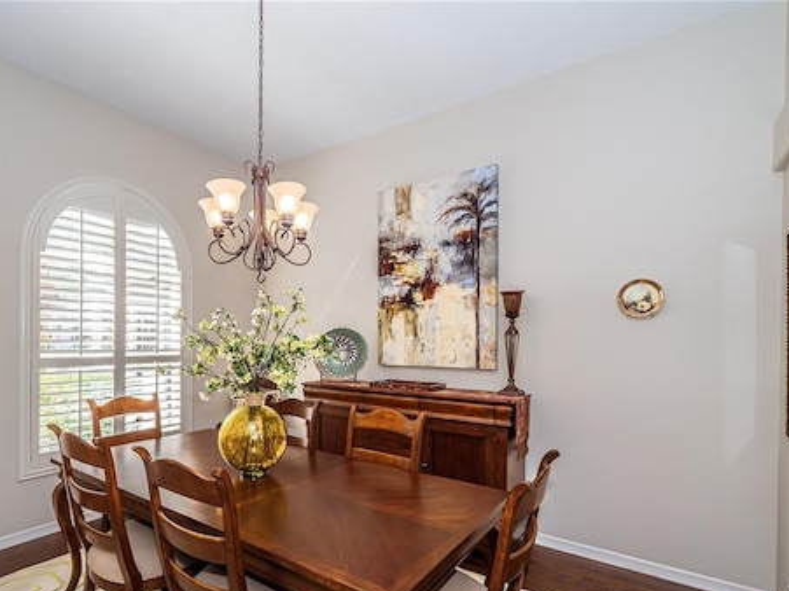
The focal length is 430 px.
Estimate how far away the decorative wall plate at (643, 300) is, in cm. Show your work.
Edges: (616, 298), (664, 298)
Actual span ≈ 29.3 cm
Span in the image = 664 − 616 = 48 px
Distance from the camera = focal length × actual span ÷ span in the image = 430 × 29.3 ÷ 48 = 262.5 cm
